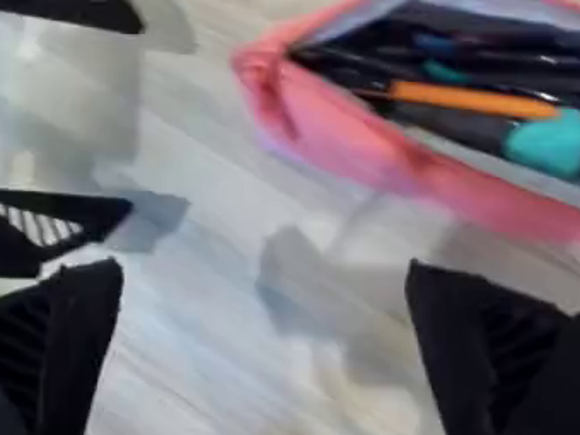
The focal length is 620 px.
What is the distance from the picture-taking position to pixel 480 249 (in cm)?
37.4

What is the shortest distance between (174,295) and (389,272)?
14.5cm

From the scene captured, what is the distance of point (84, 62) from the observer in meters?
0.423

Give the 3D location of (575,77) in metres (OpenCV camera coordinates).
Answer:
(0.146, -0.072, 0.328)

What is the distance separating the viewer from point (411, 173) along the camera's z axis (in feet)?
1.019

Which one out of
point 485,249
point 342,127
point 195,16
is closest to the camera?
point 342,127

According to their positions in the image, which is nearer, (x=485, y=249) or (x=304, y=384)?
(x=485, y=249)

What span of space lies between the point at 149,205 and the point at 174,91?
7.8 cm

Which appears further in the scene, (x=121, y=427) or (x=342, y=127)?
(x=121, y=427)

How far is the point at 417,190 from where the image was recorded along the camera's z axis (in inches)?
12.88

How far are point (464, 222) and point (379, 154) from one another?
97mm

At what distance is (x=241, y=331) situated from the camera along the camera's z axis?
1.351 feet

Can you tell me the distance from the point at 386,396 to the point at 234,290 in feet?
0.386

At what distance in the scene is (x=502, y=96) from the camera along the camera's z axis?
13.10 inches

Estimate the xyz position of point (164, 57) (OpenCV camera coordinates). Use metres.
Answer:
(-0.083, -0.106, 0.410)

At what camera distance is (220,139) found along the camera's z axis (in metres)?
0.406

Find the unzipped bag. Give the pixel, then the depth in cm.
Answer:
[425,171], 30.6 cm

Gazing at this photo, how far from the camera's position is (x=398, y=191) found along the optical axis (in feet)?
1.133
